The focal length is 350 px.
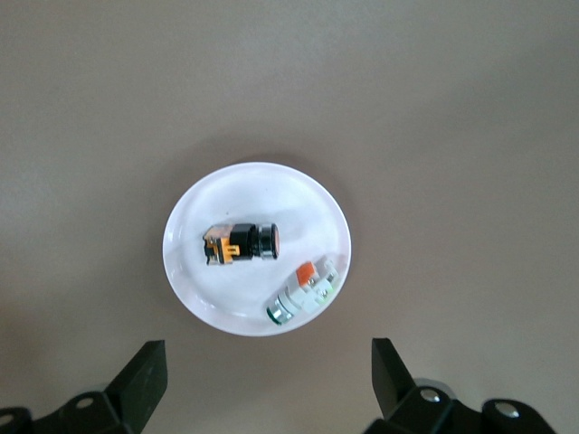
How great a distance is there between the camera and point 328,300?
1.193ft

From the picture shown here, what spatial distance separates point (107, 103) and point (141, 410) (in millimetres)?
274

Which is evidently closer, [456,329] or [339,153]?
[339,153]

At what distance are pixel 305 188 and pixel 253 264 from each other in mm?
96

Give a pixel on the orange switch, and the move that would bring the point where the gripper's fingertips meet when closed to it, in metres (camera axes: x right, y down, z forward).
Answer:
(243,243), offset (-0.032, -0.037, 0.153)

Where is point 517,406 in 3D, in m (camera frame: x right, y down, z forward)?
(0.061, 0.051, 0.094)

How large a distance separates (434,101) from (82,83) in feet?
1.049

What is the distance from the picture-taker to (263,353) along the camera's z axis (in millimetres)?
402

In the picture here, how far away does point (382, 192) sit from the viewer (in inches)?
14.00

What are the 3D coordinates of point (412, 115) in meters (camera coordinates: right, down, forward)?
(0.117, -0.099, 0.334)

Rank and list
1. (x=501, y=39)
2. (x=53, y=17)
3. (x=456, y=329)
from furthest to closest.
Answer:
(x=456, y=329)
(x=501, y=39)
(x=53, y=17)

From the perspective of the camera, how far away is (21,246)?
1.117 ft

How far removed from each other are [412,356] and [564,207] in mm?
239

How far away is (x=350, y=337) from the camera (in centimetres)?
40.5

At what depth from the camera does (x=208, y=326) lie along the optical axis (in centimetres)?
38.5

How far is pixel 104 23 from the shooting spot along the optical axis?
0.948 ft

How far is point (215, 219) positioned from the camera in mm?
347

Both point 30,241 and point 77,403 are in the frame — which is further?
point 30,241

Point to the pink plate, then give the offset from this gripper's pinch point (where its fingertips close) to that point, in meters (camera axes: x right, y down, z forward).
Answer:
[271,192], offset (-0.008, -0.085, 0.179)
